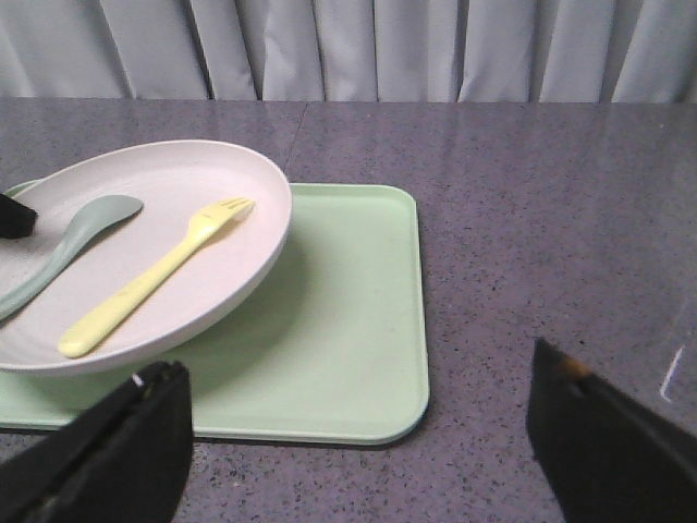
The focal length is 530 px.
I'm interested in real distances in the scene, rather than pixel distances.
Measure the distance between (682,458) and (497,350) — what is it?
0.929 feet

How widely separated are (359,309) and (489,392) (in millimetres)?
103

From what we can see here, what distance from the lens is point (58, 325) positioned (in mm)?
361

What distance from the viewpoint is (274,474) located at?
0.28 m

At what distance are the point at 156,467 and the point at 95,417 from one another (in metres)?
0.02

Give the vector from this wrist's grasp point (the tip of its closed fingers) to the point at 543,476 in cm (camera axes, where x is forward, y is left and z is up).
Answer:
(16.3, -10.0, -8.6)

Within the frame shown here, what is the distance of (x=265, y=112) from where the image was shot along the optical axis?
26.55 inches

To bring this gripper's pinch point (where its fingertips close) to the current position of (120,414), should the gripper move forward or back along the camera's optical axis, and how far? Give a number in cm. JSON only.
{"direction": "back", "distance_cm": 2.7}

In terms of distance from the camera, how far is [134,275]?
400mm

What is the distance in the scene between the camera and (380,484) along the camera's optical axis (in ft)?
0.91

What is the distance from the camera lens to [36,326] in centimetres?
35.8

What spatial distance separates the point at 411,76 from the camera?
679 mm

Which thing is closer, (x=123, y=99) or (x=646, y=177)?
(x=646, y=177)

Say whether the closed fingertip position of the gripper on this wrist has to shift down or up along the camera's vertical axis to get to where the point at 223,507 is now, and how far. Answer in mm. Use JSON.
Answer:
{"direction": "down", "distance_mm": 97}

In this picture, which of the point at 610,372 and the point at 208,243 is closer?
the point at 610,372

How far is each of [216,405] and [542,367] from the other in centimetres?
24.8

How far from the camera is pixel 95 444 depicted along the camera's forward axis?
8.1 cm

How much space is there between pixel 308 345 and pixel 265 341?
2.9 centimetres

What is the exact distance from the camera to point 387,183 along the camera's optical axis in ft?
1.72

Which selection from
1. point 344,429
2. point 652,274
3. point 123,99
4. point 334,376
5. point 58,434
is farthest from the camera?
point 123,99

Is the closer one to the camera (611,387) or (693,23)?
(611,387)

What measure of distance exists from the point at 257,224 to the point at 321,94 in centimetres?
34.2

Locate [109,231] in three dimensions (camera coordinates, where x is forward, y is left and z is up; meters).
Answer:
(0.438, 0.191, 0.014)

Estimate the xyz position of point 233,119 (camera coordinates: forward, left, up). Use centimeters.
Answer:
(65.8, 13.6, 15.8)

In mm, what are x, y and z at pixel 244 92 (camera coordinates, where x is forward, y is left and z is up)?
(703, 131, 205)

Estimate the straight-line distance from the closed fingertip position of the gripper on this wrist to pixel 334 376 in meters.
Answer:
0.22

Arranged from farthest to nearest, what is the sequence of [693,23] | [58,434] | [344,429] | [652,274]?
[693,23] > [652,274] > [344,429] > [58,434]
